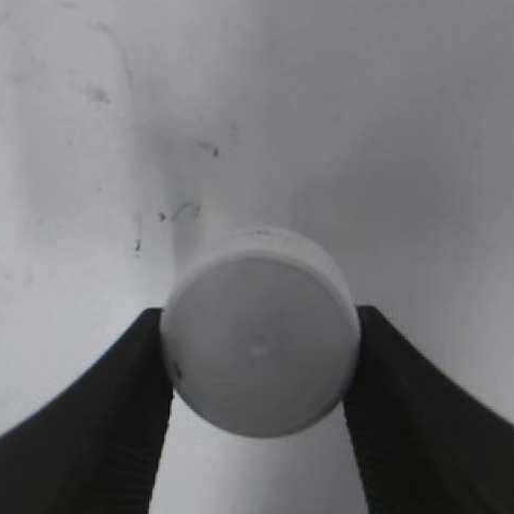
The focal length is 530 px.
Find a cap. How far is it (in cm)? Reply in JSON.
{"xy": [260, 333], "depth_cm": 10.3}
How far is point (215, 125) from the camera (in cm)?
12.4
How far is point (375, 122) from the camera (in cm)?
12.2
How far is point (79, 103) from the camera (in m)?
0.123
